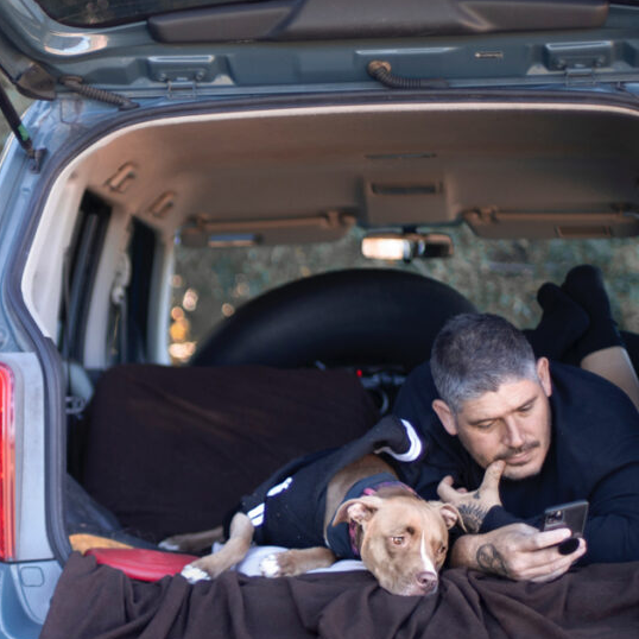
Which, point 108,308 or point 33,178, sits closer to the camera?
point 33,178

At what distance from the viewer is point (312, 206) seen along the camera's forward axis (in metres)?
5.15

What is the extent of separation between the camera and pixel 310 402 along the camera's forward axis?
14.4ft

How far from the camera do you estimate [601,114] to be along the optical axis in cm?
350

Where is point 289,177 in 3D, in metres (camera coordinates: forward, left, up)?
(4.79, 0.10, 0.49)

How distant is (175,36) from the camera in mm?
3424

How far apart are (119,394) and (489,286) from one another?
13.4 ft

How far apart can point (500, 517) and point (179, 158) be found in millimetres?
1837

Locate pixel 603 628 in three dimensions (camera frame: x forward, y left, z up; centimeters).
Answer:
(274, -58, -63)

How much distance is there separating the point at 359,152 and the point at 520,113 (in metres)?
0.86

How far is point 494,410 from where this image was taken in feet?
11.0

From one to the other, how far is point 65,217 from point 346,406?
116 centimetres

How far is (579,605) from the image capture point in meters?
2.79

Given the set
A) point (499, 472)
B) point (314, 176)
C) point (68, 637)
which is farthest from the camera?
point (314, 176)

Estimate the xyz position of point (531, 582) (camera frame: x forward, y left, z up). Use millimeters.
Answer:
(2889, -453, -562)

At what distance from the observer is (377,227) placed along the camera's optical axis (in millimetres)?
5542

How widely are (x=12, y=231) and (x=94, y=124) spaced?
14.1 inches

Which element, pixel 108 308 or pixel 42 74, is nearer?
pixel 42 74

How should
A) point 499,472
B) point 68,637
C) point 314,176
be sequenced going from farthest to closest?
point 314,176 → point 499,472 → point 68,637

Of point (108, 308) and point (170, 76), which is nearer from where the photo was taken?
point (170, 76)

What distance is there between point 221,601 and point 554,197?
256 cm

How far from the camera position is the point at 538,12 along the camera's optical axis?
3.29 m

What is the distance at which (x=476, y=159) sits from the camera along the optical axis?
4.49 metres
